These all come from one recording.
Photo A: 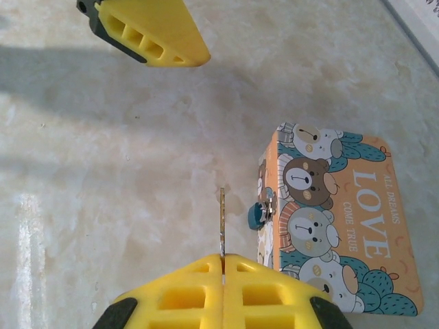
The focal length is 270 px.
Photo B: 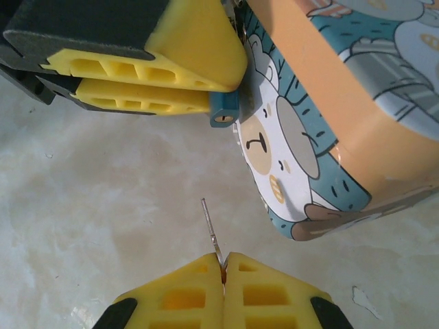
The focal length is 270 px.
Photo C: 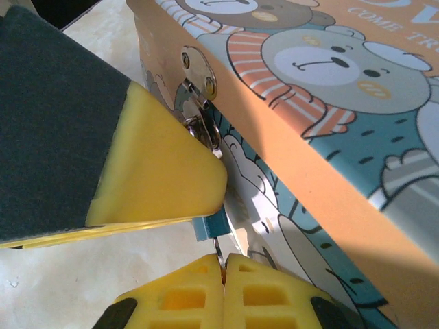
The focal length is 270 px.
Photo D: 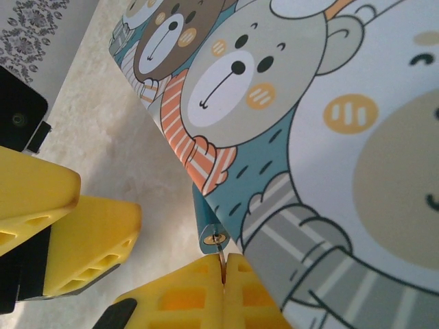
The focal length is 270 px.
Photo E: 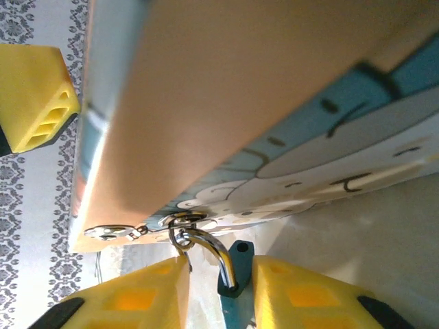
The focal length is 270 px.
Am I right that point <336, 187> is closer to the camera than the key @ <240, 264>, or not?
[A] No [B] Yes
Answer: [B]
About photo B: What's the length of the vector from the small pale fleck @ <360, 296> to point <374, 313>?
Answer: 9 millimeters
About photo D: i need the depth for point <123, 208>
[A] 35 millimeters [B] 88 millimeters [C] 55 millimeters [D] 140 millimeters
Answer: [D]
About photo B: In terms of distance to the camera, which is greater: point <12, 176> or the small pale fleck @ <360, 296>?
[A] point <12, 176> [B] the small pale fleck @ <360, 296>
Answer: [A]
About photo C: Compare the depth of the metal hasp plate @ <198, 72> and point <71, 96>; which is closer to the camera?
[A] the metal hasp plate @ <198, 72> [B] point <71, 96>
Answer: [B]
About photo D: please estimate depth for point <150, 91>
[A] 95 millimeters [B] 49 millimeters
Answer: [A]
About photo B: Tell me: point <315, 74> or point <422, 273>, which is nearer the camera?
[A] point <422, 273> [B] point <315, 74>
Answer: [B]
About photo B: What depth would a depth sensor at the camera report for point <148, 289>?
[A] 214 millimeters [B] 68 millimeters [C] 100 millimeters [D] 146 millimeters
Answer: [B]
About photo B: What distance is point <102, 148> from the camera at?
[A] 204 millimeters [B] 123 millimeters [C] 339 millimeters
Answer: [A]
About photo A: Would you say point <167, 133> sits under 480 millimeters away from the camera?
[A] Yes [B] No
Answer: [A]
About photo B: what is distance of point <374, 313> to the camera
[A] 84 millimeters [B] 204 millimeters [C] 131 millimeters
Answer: [C]
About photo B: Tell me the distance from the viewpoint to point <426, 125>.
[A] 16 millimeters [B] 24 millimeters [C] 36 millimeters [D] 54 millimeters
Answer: [D]
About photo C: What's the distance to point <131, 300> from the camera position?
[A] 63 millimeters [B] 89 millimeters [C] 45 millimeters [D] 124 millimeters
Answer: [A]
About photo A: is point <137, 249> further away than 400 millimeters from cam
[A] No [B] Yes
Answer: [A]
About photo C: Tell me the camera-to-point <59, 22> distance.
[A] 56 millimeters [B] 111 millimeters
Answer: [B]
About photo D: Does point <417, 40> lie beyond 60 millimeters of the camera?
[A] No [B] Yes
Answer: [A]
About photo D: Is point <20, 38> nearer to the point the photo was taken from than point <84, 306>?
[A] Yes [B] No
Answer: [B]
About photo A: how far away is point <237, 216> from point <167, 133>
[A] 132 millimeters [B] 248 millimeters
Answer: [A]
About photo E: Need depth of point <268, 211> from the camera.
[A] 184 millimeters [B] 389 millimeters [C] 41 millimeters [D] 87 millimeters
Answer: [D]
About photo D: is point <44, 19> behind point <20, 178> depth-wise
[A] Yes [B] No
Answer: [A]
